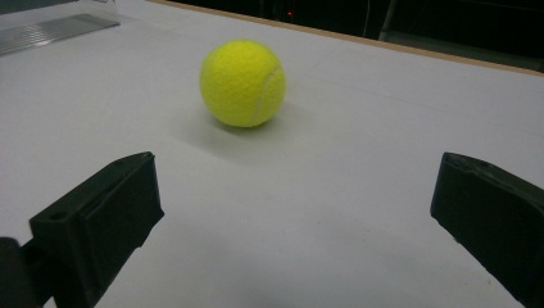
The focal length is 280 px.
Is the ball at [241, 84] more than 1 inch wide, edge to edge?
Yes

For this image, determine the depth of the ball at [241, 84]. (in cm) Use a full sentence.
The ball at [241, 84] lies at roughly 19 centimeters from the camera.

